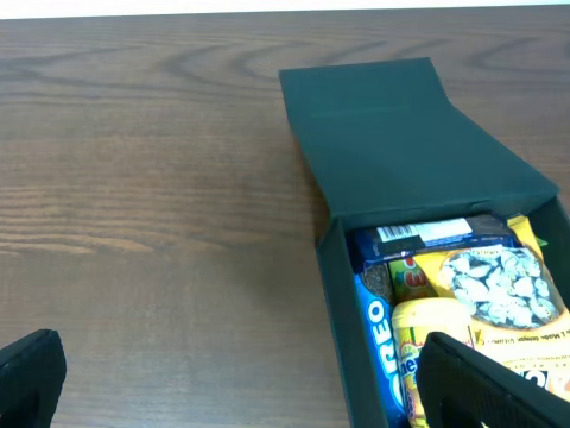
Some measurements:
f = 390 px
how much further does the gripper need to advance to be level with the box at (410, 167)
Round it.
28 cm along the approach axis.

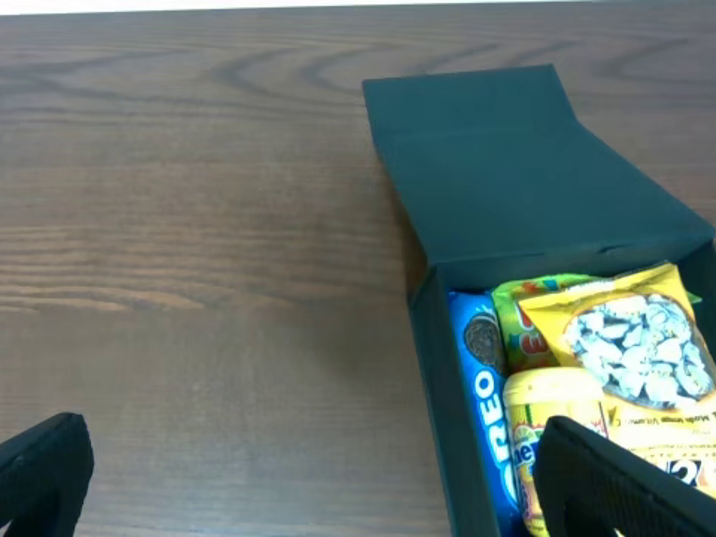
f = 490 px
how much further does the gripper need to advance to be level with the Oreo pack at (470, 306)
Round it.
23 cm along the approach axis.

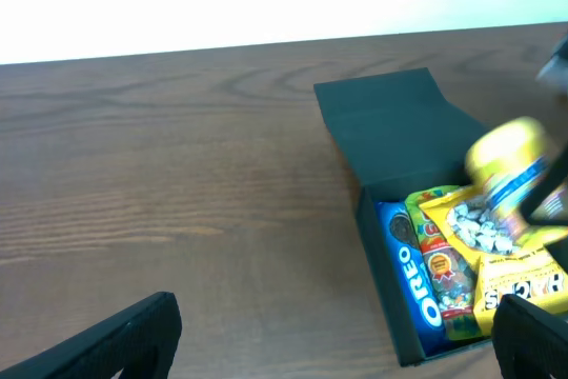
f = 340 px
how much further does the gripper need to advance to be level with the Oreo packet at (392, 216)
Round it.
27 cm along the approach axis.

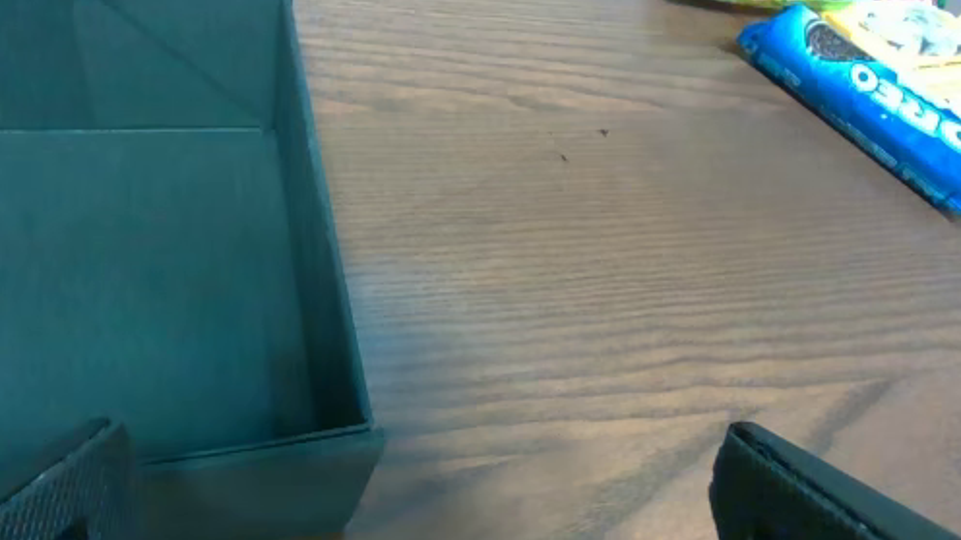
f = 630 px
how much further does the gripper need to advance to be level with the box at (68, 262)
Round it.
13 cm along the approach axis.

